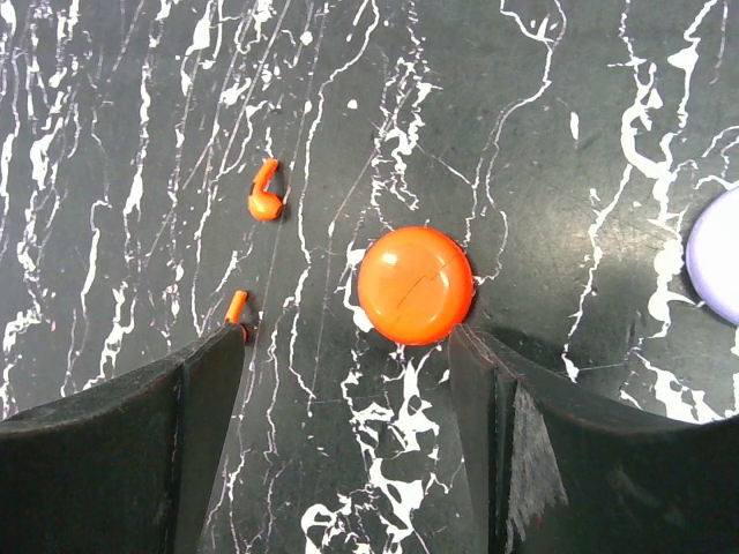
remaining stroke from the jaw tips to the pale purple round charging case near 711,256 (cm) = 1
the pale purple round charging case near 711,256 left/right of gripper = right
